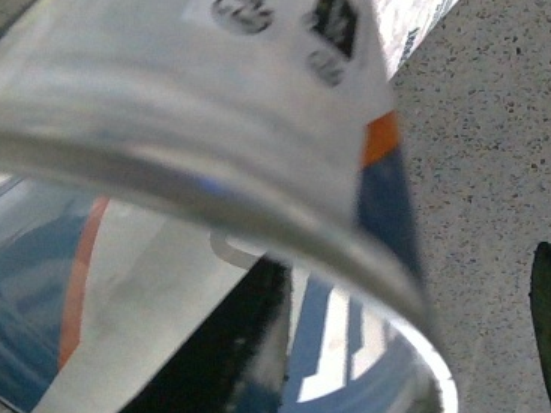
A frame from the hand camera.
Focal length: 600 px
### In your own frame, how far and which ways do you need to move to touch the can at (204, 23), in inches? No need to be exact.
Left by 1 inch, then up by 2 inches, then back by 0 inches.

